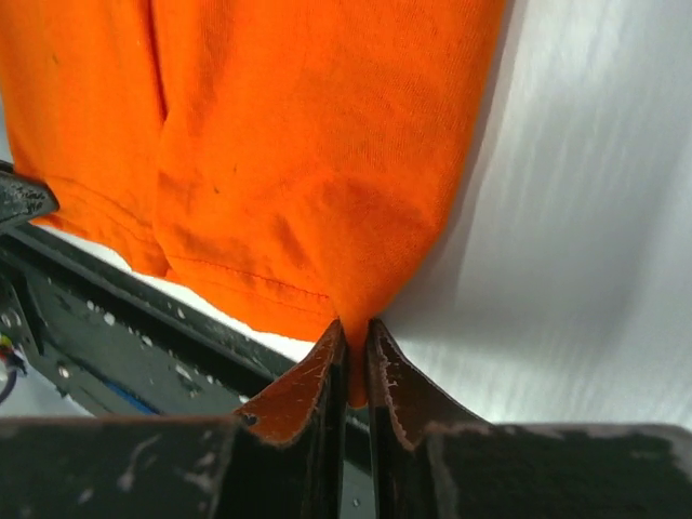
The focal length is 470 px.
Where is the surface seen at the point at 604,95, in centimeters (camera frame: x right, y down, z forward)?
(5.1, -3.2, 8.8)

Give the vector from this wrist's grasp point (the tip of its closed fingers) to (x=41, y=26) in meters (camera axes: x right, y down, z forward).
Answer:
(-0.123, -0.113, 0.039)

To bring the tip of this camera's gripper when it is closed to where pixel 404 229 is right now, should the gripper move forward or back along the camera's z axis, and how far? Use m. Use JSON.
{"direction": "back", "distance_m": 0.025}

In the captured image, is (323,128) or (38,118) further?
(38,118)

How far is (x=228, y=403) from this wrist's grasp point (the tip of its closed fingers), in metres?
0.11

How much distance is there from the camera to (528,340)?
0.12 metres

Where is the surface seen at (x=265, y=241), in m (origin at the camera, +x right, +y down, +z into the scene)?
(-0.026, -0.006, 0.155)

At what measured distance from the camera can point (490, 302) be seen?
0.12 m

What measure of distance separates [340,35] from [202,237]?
0.09 meters

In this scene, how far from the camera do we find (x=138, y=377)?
28.4 centimetres

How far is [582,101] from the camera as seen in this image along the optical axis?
3.58 inches

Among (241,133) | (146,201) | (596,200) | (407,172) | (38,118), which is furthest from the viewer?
(38,118)

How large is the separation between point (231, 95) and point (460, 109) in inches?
2.80

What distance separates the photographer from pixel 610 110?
89 millimetres

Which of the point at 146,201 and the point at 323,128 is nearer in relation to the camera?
the point at 323,128

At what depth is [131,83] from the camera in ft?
0.55

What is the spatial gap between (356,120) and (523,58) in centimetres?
4.2

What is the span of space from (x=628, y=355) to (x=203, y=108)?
0.14 meters

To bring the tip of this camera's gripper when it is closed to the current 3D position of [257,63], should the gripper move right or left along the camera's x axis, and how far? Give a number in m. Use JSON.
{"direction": "left", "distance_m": 0.028}

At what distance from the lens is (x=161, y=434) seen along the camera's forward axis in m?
0.03

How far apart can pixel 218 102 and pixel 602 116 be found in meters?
0.11

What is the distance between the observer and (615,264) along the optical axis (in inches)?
3.92

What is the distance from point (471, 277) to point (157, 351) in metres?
0.20

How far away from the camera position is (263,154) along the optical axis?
14.0 cm

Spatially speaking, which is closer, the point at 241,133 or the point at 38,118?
the point at 241,133

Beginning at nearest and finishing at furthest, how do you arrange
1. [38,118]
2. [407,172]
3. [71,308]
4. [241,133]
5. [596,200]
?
[596,200]
[407,172]
[241,133]
[38,118]
[71,308]

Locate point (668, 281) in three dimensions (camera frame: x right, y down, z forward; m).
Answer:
(0.068, 0.005, 0.095)
